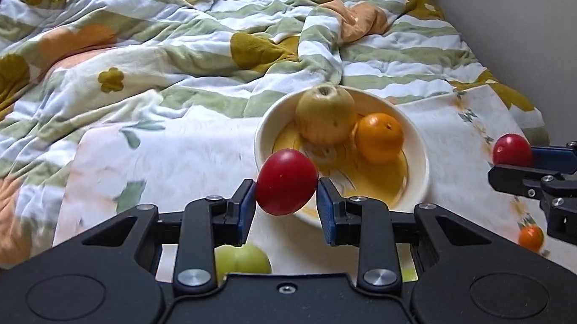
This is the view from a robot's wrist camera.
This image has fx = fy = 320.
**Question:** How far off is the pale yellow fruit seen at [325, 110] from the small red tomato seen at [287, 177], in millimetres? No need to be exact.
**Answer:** 200 millimetres

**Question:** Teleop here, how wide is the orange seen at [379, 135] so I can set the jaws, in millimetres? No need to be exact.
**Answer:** 56 millimetres

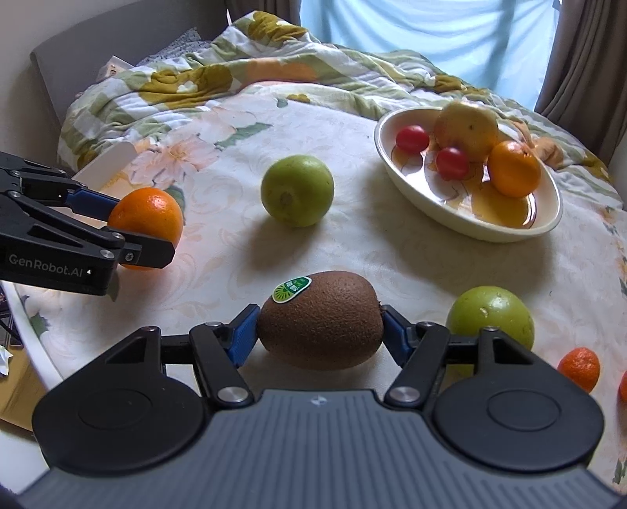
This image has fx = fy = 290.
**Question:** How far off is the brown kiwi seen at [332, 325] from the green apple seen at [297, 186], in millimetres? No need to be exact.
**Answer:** 106 millimetres

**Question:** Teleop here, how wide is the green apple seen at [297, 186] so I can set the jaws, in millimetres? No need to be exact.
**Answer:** 50 millimetres

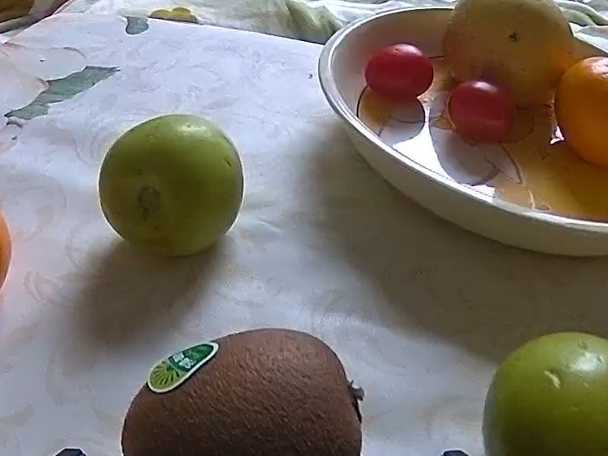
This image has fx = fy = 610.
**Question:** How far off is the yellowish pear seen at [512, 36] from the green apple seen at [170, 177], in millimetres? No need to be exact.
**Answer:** 182 millimetres

